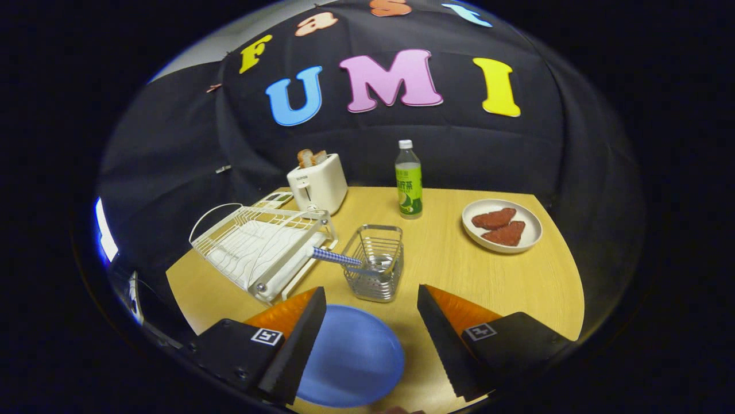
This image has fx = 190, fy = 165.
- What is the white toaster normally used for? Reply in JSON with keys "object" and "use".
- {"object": "white toaster", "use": "toasting bread"}
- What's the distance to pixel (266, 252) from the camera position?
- ~41.4cm
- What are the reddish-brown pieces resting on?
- A white plate
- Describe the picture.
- A fisheye view shows a gripper over a wooden table with kitchen items on it, in front of a black cloth backdrop with colourful letters.
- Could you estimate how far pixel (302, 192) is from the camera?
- ~48.9cm
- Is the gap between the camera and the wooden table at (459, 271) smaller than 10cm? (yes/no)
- no
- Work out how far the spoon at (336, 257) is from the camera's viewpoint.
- ~22.1cm
